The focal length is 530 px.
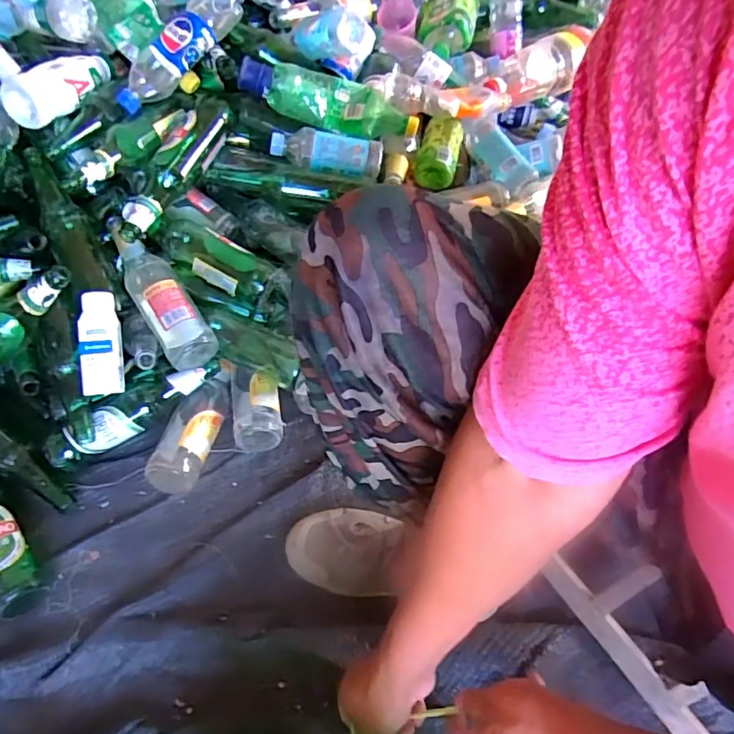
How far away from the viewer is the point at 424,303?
34.1cm

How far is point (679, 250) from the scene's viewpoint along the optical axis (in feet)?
0.664

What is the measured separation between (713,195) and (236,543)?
26.18 inches

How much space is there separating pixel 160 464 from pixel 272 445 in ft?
0.520

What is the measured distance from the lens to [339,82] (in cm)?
79.3

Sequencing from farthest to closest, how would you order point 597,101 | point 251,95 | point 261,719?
point 251,95, point 261,719, point 597,101

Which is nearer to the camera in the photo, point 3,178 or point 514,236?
point 514,236

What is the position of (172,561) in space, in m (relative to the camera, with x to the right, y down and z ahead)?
(-0.256, 0.254, 0.681)

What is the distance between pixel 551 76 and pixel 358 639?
3.154 ft

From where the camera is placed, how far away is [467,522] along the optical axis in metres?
0.367

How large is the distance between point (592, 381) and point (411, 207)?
15.7 cm

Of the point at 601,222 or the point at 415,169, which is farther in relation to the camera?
the point at 415,169

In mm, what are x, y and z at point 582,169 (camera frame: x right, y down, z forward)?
(84, -78, 218)

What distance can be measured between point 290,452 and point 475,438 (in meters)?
0.464

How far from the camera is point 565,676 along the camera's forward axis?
651 millimetres

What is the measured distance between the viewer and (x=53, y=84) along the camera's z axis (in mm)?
703

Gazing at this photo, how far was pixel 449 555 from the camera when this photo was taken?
1.271 ft

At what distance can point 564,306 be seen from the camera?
0.822 feet

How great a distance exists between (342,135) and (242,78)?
0.598ft

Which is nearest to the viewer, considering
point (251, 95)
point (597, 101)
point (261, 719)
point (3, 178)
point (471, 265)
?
point (597, 101)

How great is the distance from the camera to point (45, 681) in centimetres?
60.2

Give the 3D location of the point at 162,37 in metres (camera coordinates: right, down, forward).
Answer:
(-0.296, -0.473, 0.740)
